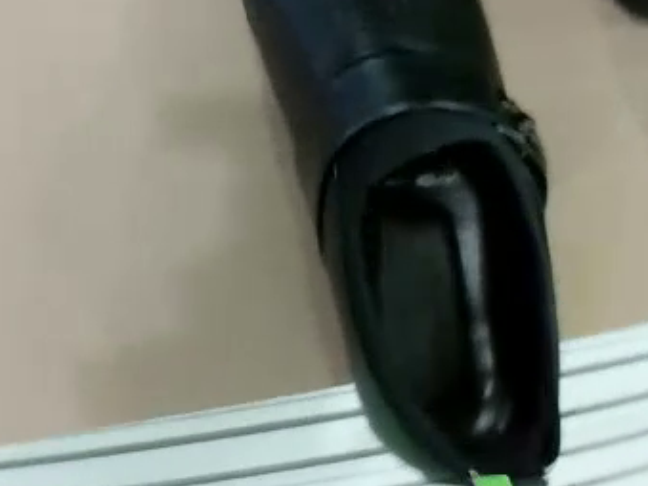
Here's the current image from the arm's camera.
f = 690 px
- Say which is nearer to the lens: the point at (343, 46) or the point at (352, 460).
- The point at (343, 46).
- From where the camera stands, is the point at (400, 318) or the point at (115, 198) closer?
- The point at (400, 318).
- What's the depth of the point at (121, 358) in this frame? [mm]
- 277 mm.
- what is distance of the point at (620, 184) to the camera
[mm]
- 297 mm.
